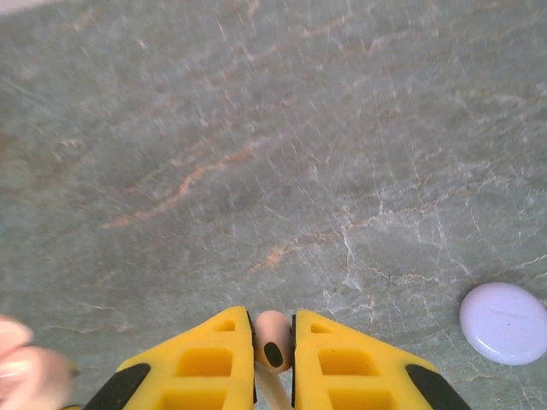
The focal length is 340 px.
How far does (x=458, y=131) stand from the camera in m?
0.258

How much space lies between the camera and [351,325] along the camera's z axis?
0.249m

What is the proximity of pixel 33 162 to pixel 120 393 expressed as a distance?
1.425 ft

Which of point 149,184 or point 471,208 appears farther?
point 149,184

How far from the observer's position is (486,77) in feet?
0.856

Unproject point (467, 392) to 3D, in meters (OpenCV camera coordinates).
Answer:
(0.126, 0.126, 0.219)

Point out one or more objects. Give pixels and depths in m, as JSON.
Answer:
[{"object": "purple case", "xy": [504, 323], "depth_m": 0.203}, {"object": "table", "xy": [256, 128], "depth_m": 0.312}]

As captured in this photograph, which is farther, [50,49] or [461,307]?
[50,49]

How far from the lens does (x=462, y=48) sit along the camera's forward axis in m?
0.272

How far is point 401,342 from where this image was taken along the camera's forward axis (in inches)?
9.33

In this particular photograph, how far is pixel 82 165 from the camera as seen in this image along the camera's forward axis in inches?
14.47

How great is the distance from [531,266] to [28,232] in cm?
47.2

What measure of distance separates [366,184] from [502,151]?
101 millimetres

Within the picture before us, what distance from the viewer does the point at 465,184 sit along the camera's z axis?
0.248m

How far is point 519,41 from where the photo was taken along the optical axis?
10.23 inches

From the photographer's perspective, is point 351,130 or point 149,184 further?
point 149,184

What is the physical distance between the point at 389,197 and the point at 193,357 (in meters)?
0.223

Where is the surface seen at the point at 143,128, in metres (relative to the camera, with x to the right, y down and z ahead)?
(-0.142, -0.078, 0.353)
